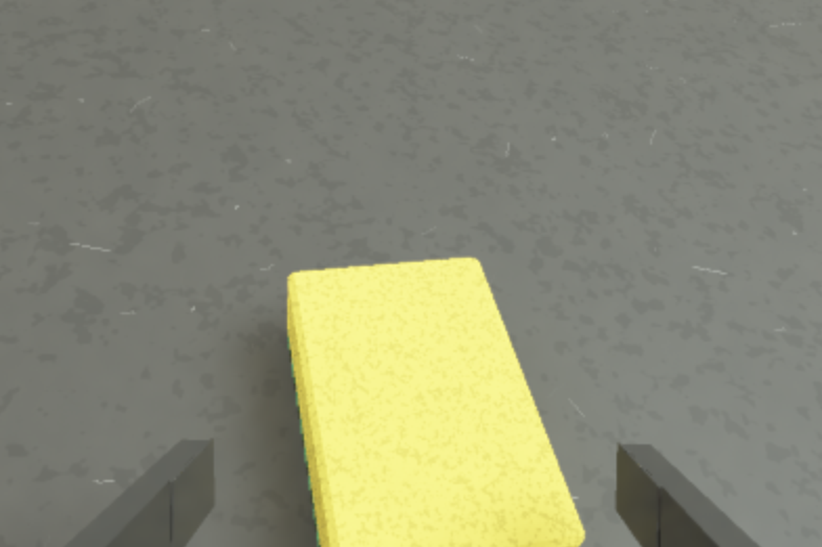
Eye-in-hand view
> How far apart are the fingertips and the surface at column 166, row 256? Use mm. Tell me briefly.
Estimated at 147 millimeters.
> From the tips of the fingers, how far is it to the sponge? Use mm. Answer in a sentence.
It measures 29 millimeters.
